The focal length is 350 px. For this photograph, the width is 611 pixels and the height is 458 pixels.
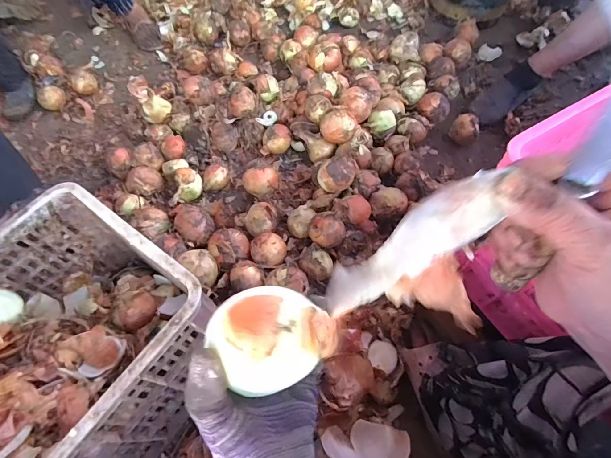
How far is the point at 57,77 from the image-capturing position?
3.727 feet

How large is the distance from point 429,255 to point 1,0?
1791mm

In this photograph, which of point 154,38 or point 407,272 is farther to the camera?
point 154,38

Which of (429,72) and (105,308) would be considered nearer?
(105,308)

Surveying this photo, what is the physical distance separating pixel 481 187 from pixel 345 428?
0.53 meters

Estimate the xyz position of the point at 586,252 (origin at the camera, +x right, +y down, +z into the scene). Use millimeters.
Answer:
(141, 12, 173)

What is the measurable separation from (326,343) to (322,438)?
44.0cm

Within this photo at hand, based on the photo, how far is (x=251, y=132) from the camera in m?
0.94

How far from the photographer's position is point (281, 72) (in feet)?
3.84

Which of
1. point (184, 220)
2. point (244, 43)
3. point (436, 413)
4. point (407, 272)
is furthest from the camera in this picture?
point (244, 43)

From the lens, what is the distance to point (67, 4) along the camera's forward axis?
56.03 inches

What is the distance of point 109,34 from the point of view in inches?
51.72

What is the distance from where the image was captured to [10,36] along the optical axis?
136.2 centimetres

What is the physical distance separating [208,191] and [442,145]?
0.66 metres

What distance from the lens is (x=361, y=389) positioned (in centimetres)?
61.1

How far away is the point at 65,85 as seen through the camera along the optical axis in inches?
44.31

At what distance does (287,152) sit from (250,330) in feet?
2.61

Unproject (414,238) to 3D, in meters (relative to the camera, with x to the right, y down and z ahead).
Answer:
(0.070, 0.006, 0.222)

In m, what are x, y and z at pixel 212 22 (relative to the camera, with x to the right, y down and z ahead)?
(-0.331, -0.733, 1.226)

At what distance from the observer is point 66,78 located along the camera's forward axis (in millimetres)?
1142

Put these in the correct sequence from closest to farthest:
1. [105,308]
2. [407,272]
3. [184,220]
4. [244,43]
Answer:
1. [407,272]
2. [105,308]
3. [184,220]
4. [244,43]

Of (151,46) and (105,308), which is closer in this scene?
(105,308)

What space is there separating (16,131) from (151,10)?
65.2 cm
